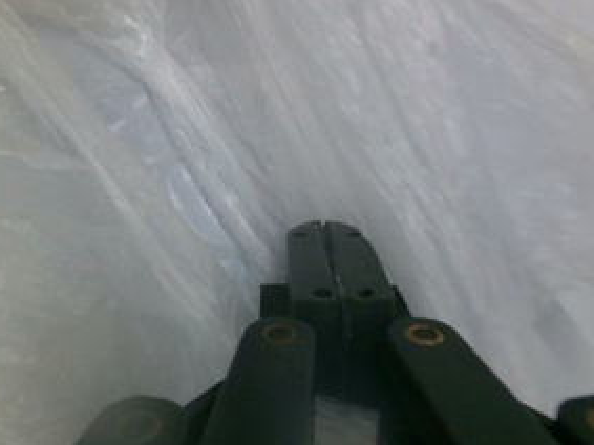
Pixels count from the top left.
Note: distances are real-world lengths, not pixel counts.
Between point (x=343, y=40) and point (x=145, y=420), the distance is 0.116 m.
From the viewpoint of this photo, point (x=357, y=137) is 0.137 m away.
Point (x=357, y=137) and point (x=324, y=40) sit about 0.030 m from each other.
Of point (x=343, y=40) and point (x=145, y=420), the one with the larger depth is point (x=343, y=40).
